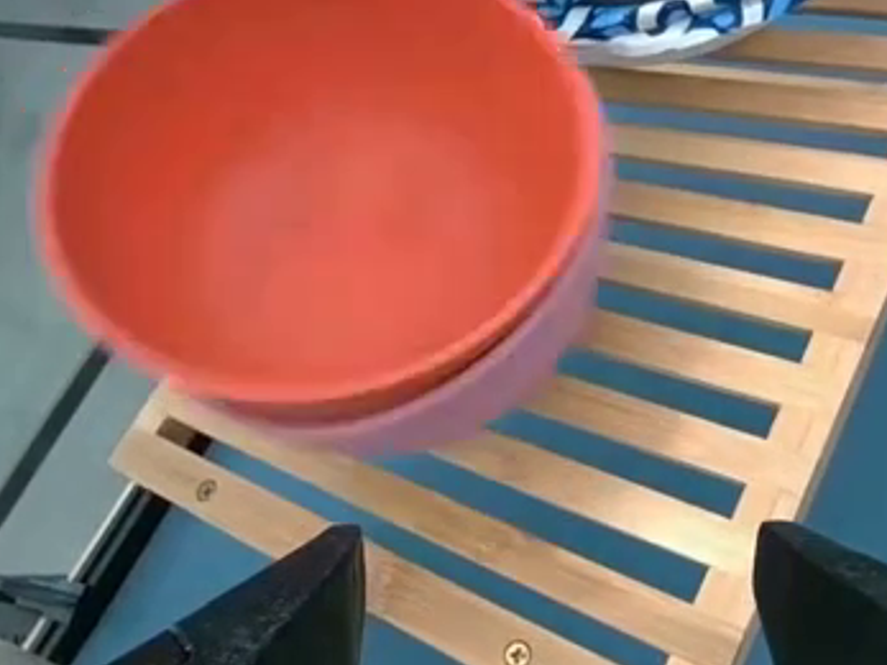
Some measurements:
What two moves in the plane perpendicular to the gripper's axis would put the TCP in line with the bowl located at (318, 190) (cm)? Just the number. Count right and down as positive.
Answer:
(-6.7, -3.2)
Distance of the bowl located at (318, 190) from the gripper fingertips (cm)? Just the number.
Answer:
20.8
